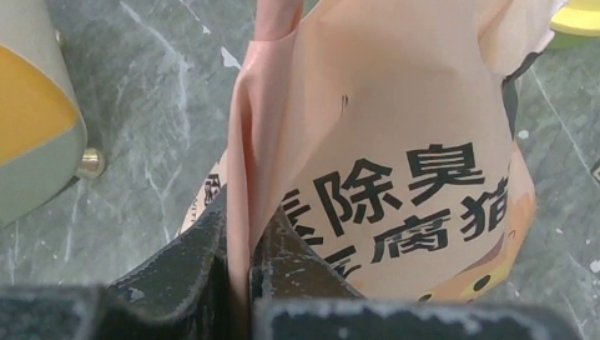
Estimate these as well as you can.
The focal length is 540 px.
Input: What depth does the camera see the surface at [318, 171] at?
Output: Roughly 14.1 cm
Input: Please tell me the depth of the surface at [475, 184] as seen from the camera.
Output: Roughly 16.5 cm
Input: Give me the direct distance from the surface at [261, 246] to the surface at [318, 171].
Output: Roughly 4.4 cm
Input: At what distance from the camera does the surface at [261, 246] appear?
Output: Roughly 10.1 cm
Input: Checking: how far is the surface at [528, 85] from my camera right now?
Output: Roughly 39.1 cm
Input: The surface at [589, 109] is further than the surface at [38, 98] by how much?
Output: Roughly 9.3 cm
Input: how far away is the surface at [220, 291] from the camera in this shot
Output: Roughly 8.7 cm
Input: Can you measure the surface at [475, 184] to the surface at [38, 98]?
Output: Roughly 23.6 cm
